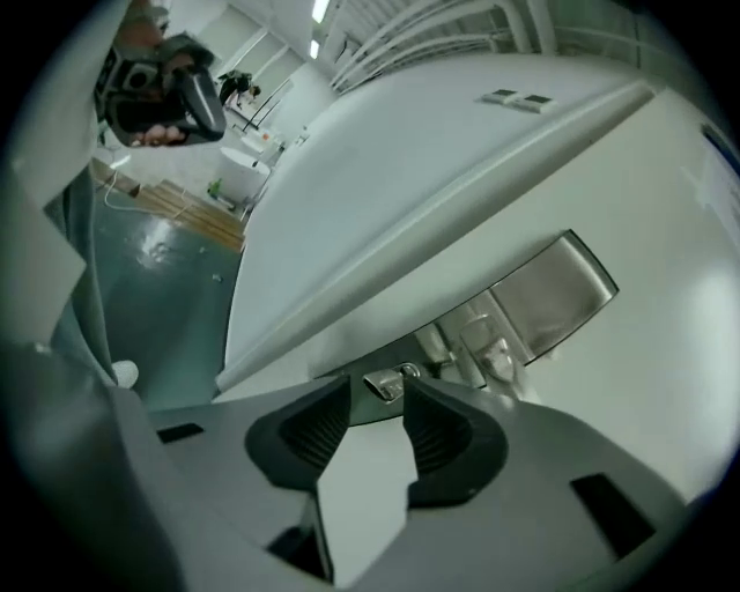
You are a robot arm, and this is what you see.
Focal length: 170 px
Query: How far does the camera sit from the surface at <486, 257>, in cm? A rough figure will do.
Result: Approx. 14 cm
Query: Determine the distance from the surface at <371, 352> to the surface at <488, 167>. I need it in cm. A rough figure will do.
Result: Approx. 31 cm
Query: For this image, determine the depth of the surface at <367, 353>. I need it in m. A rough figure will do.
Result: Approx. 0.18 m
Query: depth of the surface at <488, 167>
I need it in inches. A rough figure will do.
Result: Approx. 8 in
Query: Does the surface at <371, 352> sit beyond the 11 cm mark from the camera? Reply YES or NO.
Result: YES
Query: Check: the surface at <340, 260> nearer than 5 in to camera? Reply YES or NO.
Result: NO
